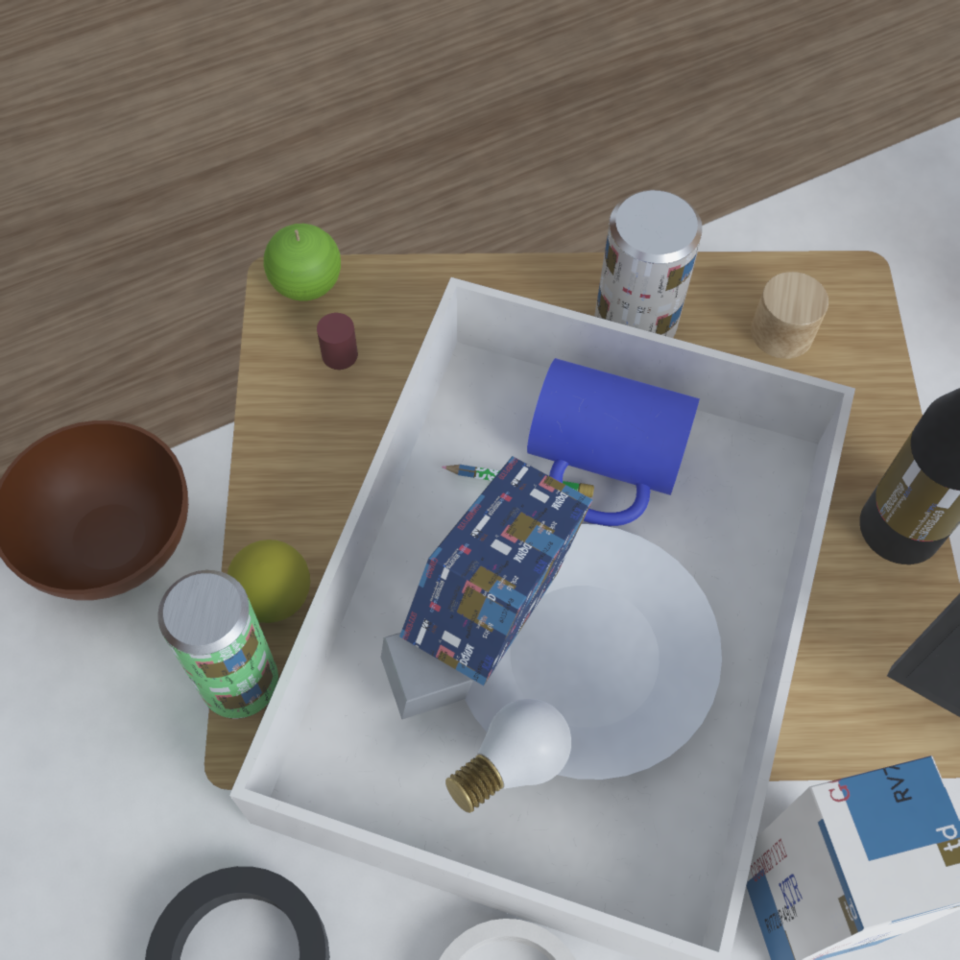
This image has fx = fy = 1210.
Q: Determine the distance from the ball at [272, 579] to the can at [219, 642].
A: about 10.8 cm
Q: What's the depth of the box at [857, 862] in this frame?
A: about 59.0 cm
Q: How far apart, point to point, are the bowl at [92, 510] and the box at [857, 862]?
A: about 57.2 cm
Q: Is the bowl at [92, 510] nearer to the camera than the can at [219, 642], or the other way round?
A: the can
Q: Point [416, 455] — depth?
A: about 90.3 cm
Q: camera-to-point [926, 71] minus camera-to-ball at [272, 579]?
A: about 120.8 cm
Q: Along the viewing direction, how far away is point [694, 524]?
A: about 87.8 cm
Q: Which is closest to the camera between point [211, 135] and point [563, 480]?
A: point [563, 480]
